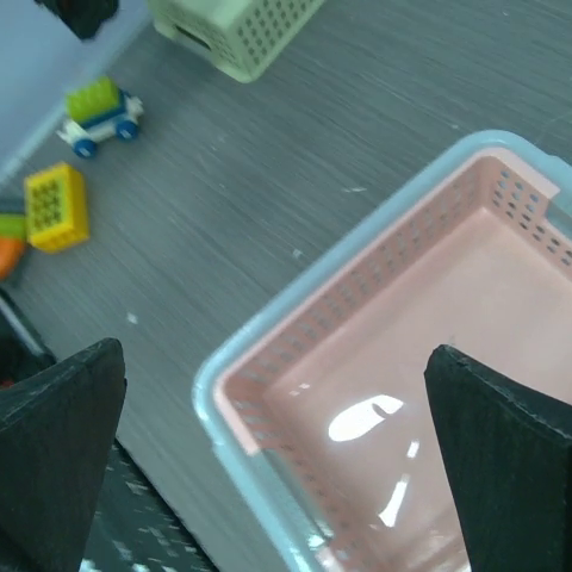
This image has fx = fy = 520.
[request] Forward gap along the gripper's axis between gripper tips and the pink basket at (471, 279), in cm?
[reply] The along-axis distance from the fingertips to the pink basket at (471, 279) works out to 21.8 centimeters.
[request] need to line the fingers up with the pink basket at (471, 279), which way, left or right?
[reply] Relative to the gripper, the pink basket at (471, 279) is on the right.
